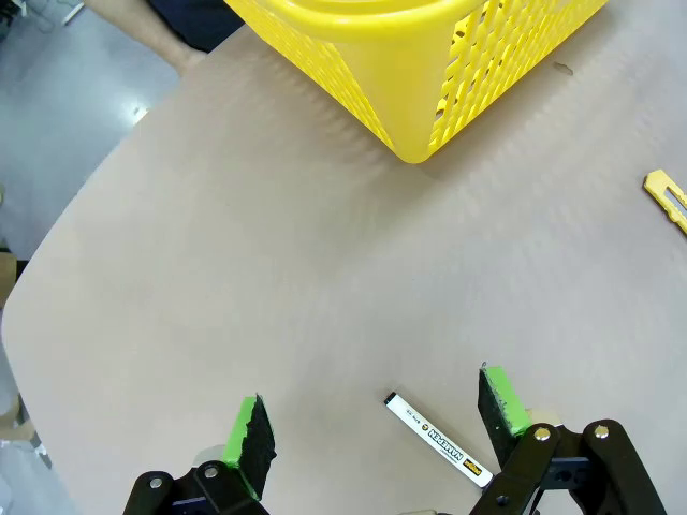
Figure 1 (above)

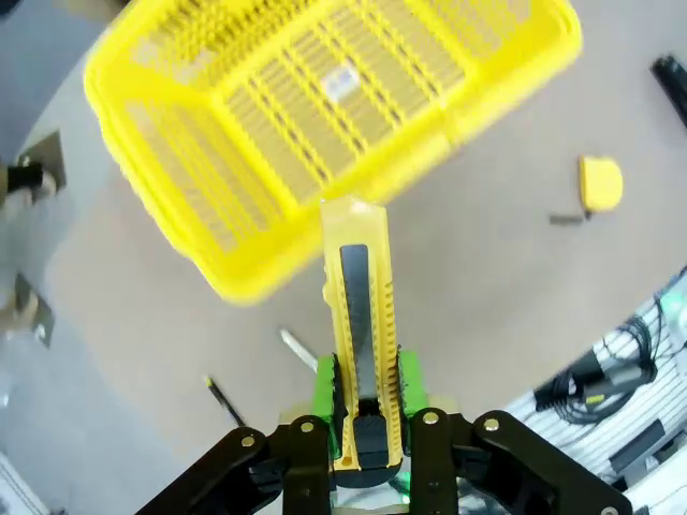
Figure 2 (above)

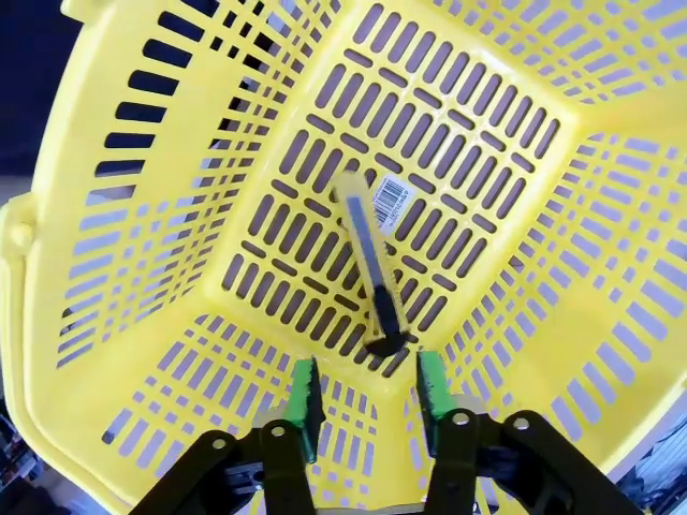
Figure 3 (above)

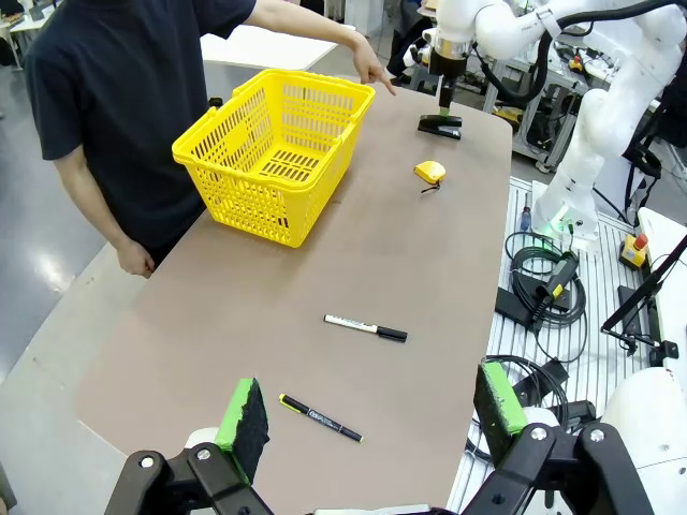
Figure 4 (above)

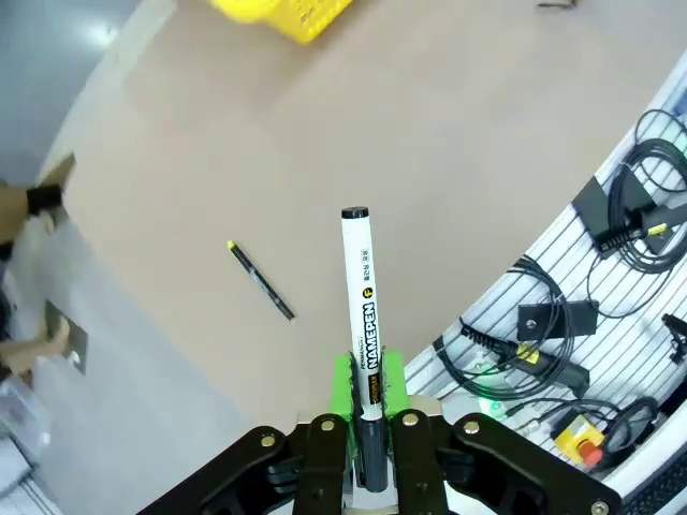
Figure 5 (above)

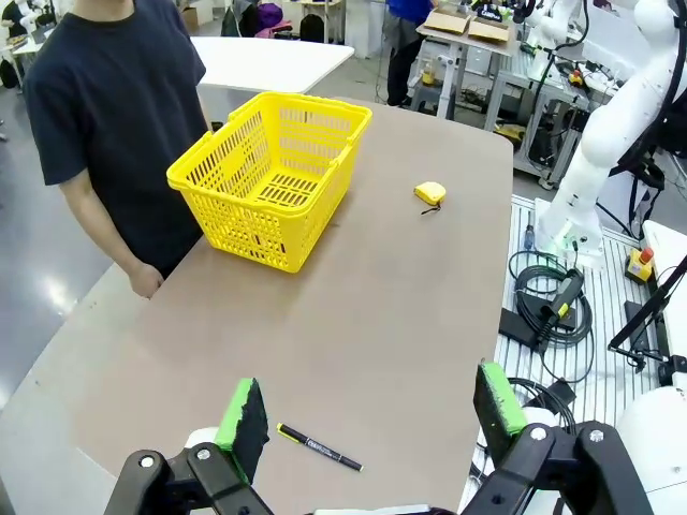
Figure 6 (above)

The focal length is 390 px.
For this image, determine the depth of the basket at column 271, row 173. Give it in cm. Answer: About 87.5cm
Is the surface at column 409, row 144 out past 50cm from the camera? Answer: Yes
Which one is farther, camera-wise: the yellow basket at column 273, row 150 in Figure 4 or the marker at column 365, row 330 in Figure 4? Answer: The yellow basket
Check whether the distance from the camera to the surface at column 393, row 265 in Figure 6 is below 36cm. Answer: No
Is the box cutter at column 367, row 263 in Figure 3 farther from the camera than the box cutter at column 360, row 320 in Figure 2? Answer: Yes
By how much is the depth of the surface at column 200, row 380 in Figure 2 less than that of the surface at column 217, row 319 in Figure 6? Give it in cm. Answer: 9.0cm
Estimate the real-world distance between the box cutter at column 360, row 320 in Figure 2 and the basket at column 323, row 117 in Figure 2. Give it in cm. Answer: About 35.1cm
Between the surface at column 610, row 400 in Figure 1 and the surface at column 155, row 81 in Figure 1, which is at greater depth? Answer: The surface at column 155, row 81 in Figure 1
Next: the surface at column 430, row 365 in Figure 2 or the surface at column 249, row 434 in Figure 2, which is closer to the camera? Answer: The surface at column 249, row 434 in Figure 2
